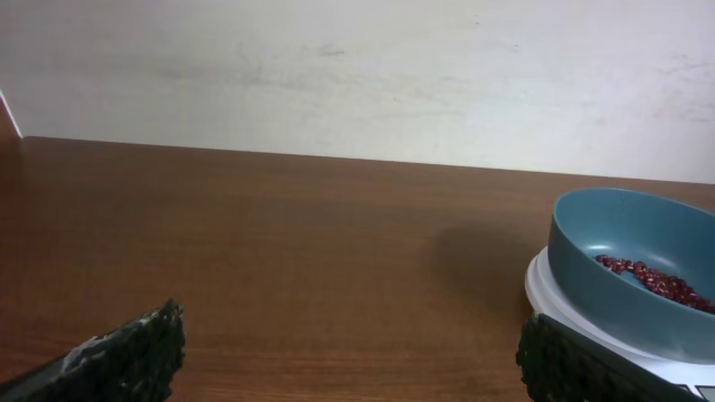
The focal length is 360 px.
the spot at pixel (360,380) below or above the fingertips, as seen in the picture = below
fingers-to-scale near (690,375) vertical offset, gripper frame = down by 0.16 m
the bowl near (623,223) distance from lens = 0.35 m
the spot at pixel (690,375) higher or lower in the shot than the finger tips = lower
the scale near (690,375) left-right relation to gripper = right
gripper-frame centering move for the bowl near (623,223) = right by 0.26 m and down by 0.10 m
